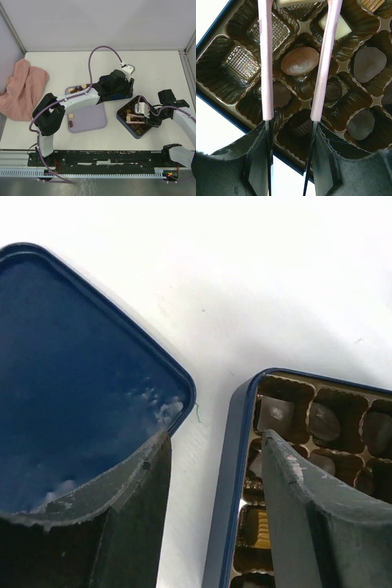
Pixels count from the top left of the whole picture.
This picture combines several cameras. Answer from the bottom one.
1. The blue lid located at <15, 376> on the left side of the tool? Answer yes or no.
yes
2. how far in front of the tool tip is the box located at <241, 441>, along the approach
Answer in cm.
4.1 centimetres
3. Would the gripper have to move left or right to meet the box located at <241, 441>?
right
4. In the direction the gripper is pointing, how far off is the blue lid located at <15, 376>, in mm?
91 millimetres
